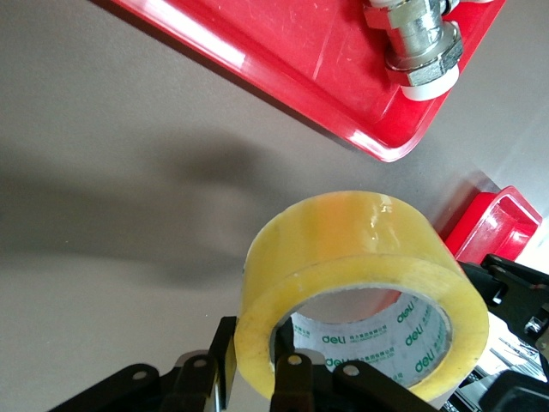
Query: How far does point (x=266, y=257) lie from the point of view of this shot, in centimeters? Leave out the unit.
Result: 14.3
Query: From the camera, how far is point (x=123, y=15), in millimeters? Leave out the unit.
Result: 155
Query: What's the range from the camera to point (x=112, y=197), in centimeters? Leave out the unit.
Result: 19.4
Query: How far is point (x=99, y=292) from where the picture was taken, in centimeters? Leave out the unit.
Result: 21.9
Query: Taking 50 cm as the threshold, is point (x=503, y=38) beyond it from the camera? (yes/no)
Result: No
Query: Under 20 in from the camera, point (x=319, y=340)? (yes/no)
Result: Yes
